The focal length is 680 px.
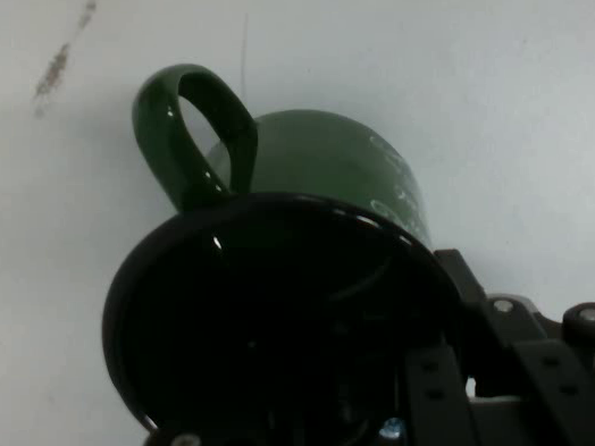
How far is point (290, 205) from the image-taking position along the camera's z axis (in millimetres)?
145

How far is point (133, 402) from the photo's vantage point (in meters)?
0.167

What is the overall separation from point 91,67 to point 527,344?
0.615ft

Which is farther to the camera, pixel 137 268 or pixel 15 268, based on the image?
pixel 15 268

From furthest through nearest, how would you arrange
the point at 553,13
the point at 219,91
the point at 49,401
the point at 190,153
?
the point at 49,401 → the point at 553,13 → the point at 219,91 → the point at 190,153

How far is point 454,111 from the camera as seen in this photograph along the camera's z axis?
0.240 m

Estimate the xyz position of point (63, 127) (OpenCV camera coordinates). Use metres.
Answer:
(-0.085, -0.035, 0.253)

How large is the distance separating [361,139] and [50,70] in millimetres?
119

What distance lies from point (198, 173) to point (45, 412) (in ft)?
0.535

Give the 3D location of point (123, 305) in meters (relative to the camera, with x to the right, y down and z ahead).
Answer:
(-0.039, 0.018, 0.155)

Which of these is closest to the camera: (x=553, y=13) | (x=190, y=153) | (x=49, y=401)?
(x=190, y=153)

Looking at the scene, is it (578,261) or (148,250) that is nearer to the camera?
(148,250)

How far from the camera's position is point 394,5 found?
0.779ft

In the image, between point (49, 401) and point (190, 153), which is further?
point (49, 401)

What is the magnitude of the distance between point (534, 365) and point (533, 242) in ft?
0.446

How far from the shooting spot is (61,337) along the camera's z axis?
0.863 ft

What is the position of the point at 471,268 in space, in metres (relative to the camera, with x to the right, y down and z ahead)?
(0.063, 0.016, 0.246)

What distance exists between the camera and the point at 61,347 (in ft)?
0.864

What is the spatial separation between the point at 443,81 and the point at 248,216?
0.403ft

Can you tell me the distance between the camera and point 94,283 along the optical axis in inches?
10.21

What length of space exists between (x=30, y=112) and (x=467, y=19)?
0.159m

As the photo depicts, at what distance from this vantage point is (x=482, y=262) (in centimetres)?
24.6

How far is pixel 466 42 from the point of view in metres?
0.237
